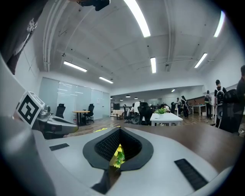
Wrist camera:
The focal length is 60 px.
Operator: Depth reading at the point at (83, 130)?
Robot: 1.92 m
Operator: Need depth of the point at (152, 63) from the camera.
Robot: 1.99 m
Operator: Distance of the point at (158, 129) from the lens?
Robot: 0.56 m
